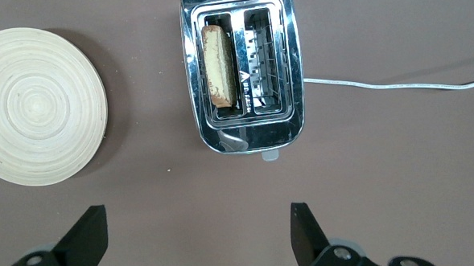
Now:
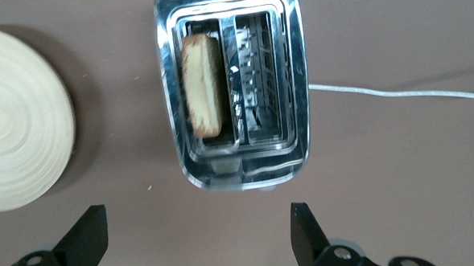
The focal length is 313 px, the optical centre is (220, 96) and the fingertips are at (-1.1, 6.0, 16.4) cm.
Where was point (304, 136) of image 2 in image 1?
[300, 106]
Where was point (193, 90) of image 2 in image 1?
[211, 63]
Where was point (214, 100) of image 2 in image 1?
[227, 79]
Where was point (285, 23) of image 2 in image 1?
[282, 17]
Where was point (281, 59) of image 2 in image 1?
[279, 45]
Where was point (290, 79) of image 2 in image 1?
[287, 61]
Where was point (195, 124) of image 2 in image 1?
[212, 91]
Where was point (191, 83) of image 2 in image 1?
[209, 58]
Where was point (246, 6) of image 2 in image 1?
[252, 4]
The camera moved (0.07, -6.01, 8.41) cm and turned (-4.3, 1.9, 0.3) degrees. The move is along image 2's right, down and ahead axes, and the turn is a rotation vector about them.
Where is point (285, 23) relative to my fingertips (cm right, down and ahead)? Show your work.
In image 1: (282, 17)
Lens distortion: small
Corrected for the turn = (282, 17) rotated by (4.3, -1.9, -0.3) degrees = (272, -8)
Disparity in y = -8 − 23 = -31 px
Pixels from centre = -8 − 96 = -104 px
Depth = (focal length × move down − pixels from centre × move ahead) / disparity = (313 × (-6.01) − (-104) × 8.41) / (-31) = (-1881.13 − (-874.64)) / (-31) = -1006.49 / (-31) = 32.5 cm
Right of the camera = (x − centre x) × depth / focal length = (285 − 220) × 32.5 / 313 = 6.7 cm
Down from the camera = (y − centre y) × depth / focal length = (23 − 96) × 32.5 / 313 = -7.6 cm
Offset = (right, down, depth) − fingertips = (6.7, -7.6, 32.5) − (-1.1, 6.0, 16.4) = (7.8, -13.6, 16.1) cm
Between the fingers? no
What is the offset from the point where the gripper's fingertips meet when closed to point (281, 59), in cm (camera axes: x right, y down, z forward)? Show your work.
In image 1: (279, 45)
Lens distortion: small
Corrected for the turn = (279, 45) rotated by (4.3, -1.9, -0.3) degrees = (269, 21)
Disparity in y = 21 − 59 = -38 px
Pixels from centre = 21 − 96 = -75 px
Depth = (focal length × move down − pixels from centre × move ahead) / disparity = (313 × (-6.01) − (-75) × 8.41) / (-38) = (-1881.13 − (-630.75)) / (-38) = -1250.38 / (-38) = 32.9 cm
Right of the camera = (x − centre x) × depth / focal length = (281 − 220) × 32.9 / 313 = 6.4 cm
Down from the camera = (y − centre y) × depth / focal length = (59 − 96) × 32.9 / 313 = -3.9 cm
Offset = (right, down, depth) − fingertips = (6.4, -3.9, 32.9) − (-1.1, 6.0, 16.4) = (7.5, -9.9, 16.5) cm
Between the fingers? no
